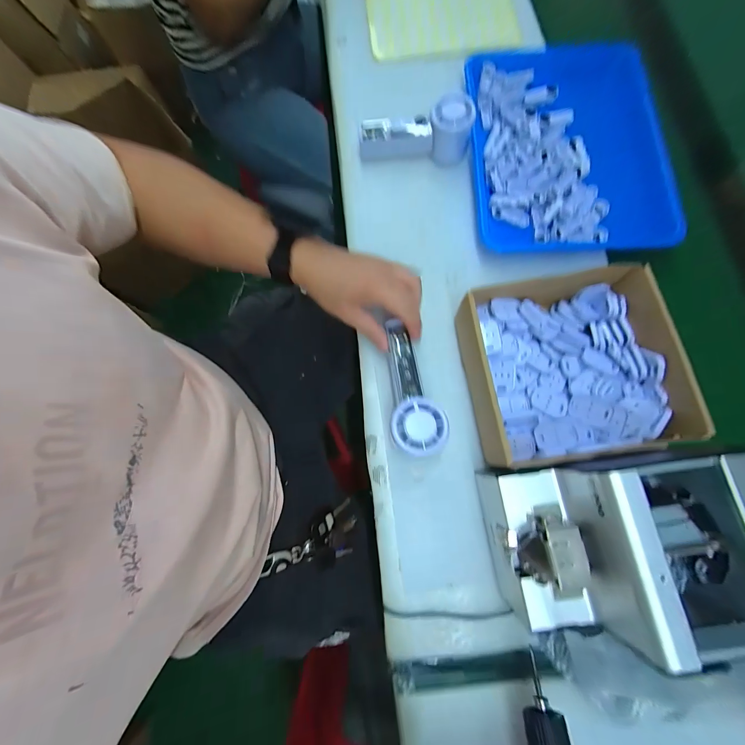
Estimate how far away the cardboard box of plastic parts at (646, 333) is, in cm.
35.1
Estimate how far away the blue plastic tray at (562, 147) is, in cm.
45.0
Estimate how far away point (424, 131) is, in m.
0.42
